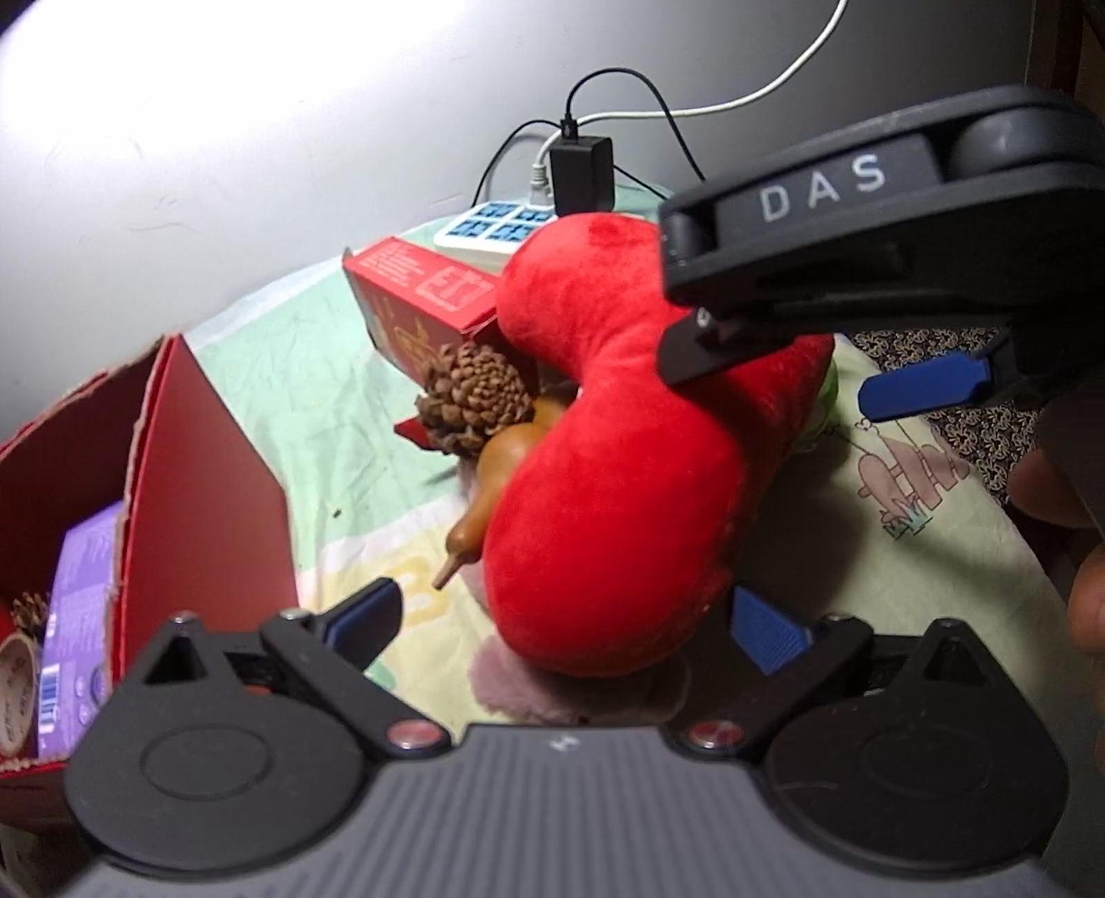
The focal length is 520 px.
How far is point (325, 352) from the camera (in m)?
0.35
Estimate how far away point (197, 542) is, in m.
0.15
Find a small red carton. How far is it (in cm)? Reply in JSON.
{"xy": [415, 298], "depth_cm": 24.8}
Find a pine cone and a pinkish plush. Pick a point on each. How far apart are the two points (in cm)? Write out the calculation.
Pine cone: pixel (477, 398), depth ≈ 20.9 cm
Pinkish plush: pixel (525, 681), depth ≈ 15.4 cm
Difference across the image ≈ 9.9 cm
Depth difference = 20.9 − 15.4 = 5.5 cm
Total distance = √(difference across the image² + depth difference²) = √(9.9² + 5.5²) = 11.3 cm
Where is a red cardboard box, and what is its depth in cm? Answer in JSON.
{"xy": [173, 477], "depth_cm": 15.1}
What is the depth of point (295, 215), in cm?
38.9
